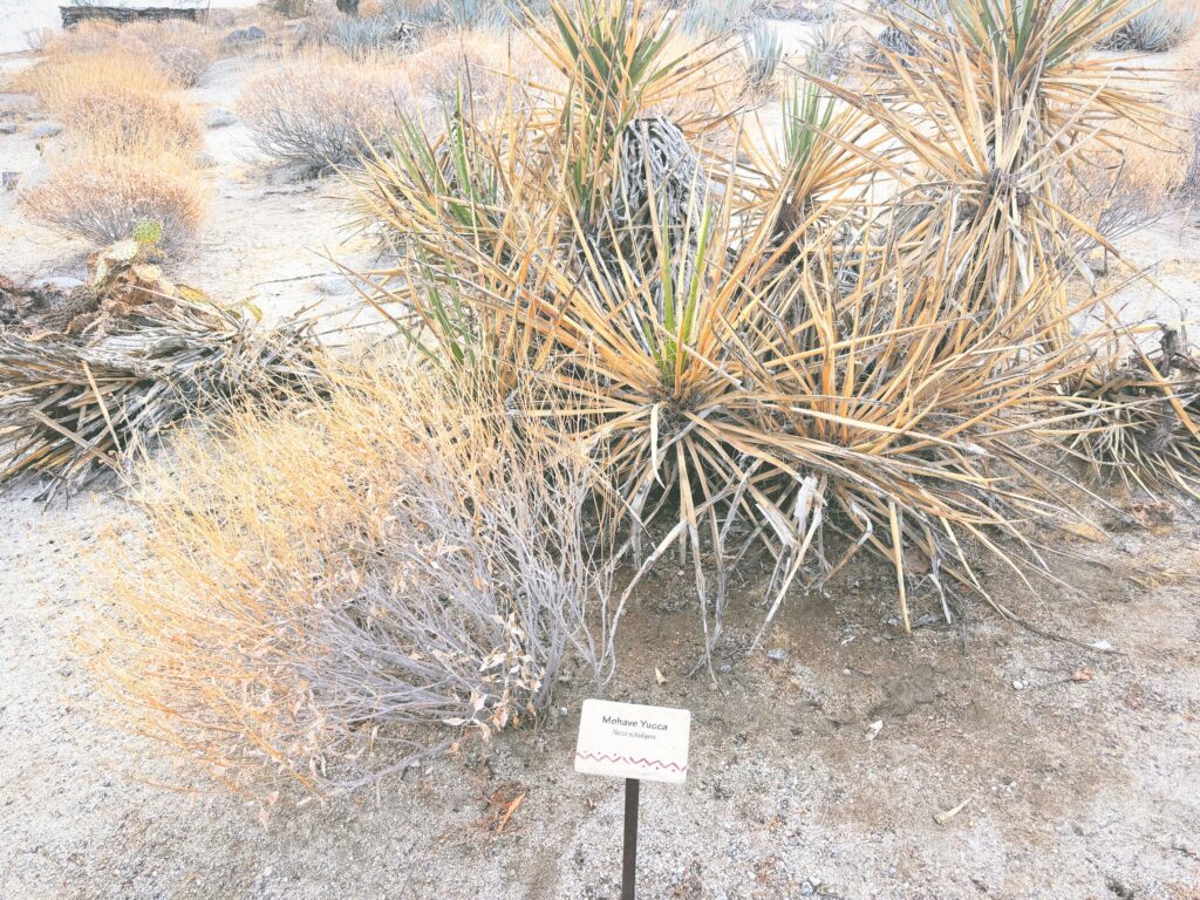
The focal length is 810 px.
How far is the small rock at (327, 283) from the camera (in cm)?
469.1
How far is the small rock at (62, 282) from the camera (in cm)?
521.1
